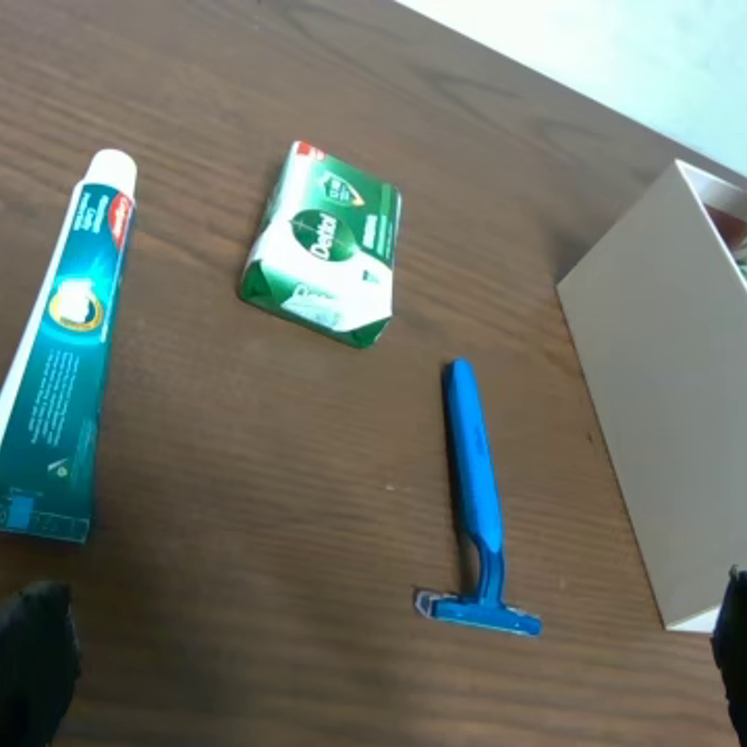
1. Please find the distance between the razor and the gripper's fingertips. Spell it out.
Thirteen centimetres
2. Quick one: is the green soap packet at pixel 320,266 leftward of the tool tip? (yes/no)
Yes
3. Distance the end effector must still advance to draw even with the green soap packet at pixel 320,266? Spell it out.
Eighteen centimetres
